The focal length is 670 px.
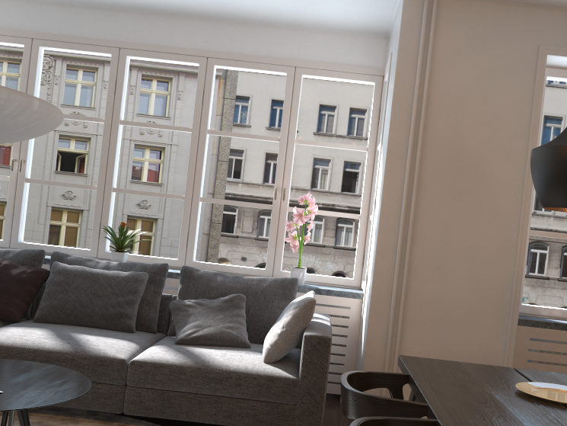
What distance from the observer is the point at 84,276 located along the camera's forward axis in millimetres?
4538

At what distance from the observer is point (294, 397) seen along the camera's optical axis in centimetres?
368

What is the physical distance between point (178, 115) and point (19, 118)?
195ft

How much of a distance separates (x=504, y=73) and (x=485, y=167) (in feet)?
1.99

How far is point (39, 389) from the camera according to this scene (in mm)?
2725

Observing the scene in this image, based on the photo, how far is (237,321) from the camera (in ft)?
14.2

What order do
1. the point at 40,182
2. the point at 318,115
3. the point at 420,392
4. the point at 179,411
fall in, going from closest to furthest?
the point at 420,392, the point at 179,411, the point at 40,182, the point at 318,115

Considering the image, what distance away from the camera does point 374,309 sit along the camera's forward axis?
13.9ft

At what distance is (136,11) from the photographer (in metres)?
5.36

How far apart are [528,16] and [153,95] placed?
59.6m

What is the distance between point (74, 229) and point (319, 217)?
72.4 feet

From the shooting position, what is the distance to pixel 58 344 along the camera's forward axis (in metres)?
3.87

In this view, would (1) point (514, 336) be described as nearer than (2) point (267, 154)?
Yes

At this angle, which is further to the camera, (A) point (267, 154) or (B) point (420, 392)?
(A) point (267, 154)

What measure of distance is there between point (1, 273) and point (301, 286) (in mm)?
2029

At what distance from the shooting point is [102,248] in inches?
209

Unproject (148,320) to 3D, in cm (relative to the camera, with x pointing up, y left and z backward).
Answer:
(-72, 90, -454)

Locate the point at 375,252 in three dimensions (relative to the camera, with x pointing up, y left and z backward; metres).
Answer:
(-0.25, -0.59, -4.25)

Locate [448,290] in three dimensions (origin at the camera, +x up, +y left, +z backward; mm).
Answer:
(-493, -1048, -4215)

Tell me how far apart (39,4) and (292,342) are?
342 cm

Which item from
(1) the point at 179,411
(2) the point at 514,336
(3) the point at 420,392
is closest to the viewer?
(3) the point at 420,392

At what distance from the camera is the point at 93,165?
203ft

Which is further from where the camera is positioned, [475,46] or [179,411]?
[475,46]
